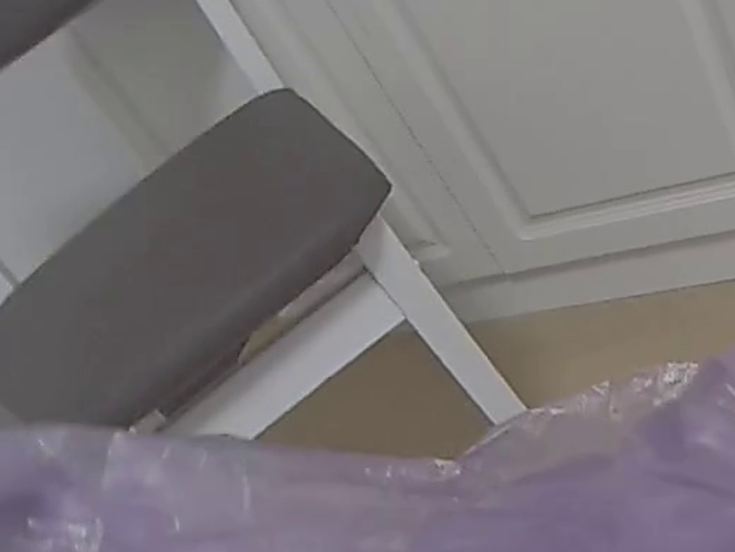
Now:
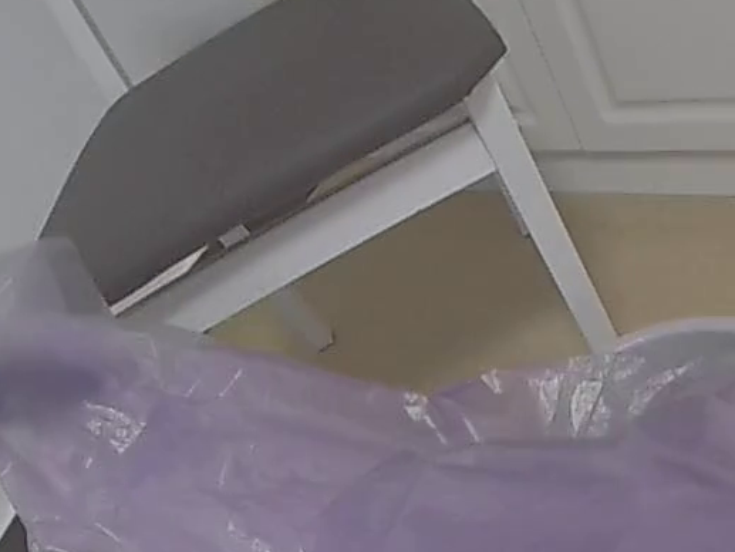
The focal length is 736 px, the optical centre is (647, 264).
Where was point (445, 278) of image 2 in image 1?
[385, 431]
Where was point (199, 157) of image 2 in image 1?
[81, 355]
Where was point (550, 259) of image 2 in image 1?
[484, 401]
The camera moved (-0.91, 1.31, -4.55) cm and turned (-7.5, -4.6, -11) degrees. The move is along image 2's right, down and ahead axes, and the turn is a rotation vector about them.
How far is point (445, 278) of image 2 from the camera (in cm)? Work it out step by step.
Same point in image 1: (385, 431)
Lens distortion: too large to triangulate
Estimated depth ≈ 98.5 cm
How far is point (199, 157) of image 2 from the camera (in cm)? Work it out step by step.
Same point in image 1: (81, 355)
Lens distortion: too large to triangulate
Estimated depth ≈ 45.5 cm
